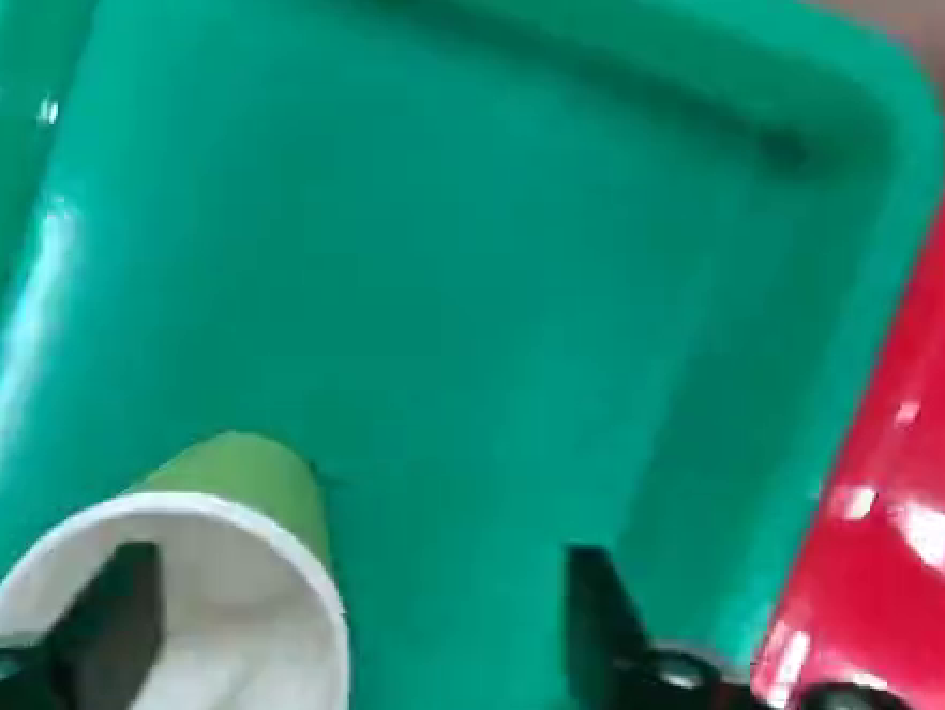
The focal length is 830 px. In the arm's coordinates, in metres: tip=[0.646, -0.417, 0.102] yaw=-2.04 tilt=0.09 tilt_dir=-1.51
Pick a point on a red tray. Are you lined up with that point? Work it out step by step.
Red tray: pixel (943, 578)
Where the gripper would land: (364, 436)
Error right in the picture ≈ 0.190 m
Error up in the picture ≈ -0.050 m
Picture right, in the arm's axes = (cos(yaw), sin(yaw)) = (cos(-2.04), sin(-2.04)) = (-0.452, -0.892)
Picture up, in the arm's axes = (-sin(yaw), cos(yaw)) = (0.892, -0.452)
Move = error right × picture right + error up × picture up = 0.190 × (-0.452, -0.892) + (-0.050) × (0.892, -0.452) = (-0.130, -0.147) m
New position = tip + move = (0.646, -0.417) + (-0.130, -0.147) = (0.516, -0.564) m
Distance to move = √((-0.130)² + (-0.147)²) = 0.196 m
Lined up (within 0.02 m)? 0.196 ≥ 0.02, so no
